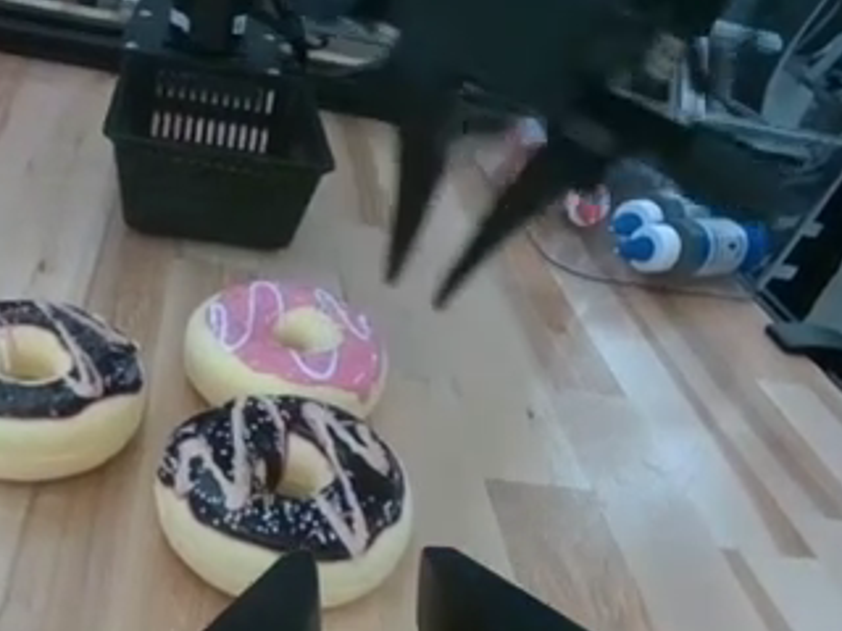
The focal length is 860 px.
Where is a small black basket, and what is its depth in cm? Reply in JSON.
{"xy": [222, 172], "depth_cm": 41.5}
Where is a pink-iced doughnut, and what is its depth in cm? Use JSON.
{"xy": [274, 335], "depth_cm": 35.2}
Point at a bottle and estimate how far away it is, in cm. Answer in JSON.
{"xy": [690, 245], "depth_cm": 51.2}
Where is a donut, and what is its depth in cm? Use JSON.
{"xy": [22, 369], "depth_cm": 29.6}
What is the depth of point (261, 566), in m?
0.246
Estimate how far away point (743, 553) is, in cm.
32.9
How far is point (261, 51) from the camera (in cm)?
66.0
